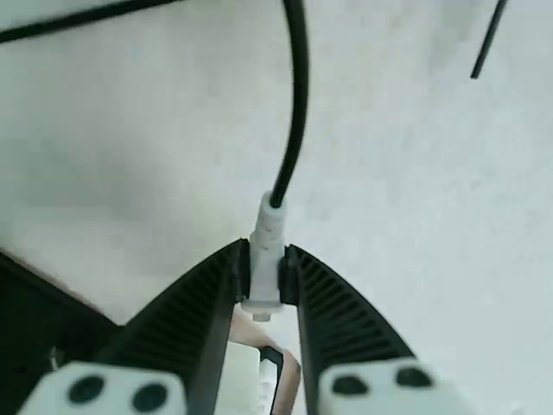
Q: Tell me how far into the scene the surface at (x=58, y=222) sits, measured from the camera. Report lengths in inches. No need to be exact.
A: 9 in
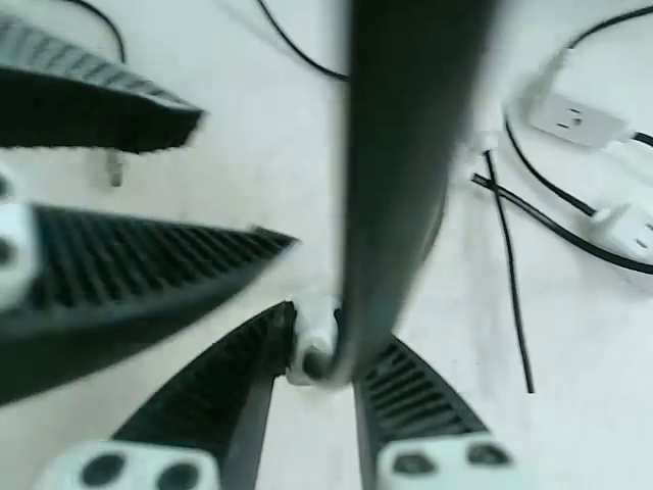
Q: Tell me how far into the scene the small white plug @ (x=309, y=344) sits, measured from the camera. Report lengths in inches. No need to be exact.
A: 5 in
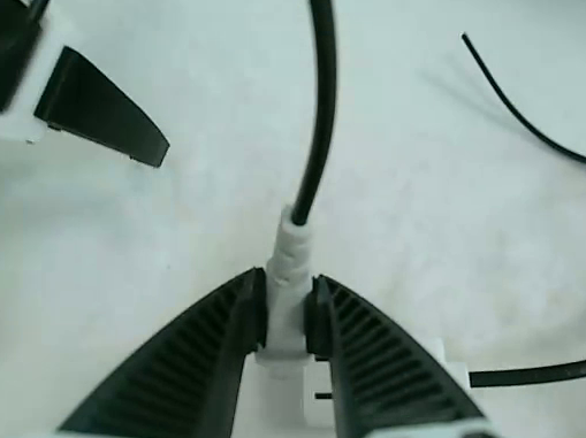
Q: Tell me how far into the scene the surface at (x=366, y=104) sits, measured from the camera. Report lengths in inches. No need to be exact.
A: 11 in
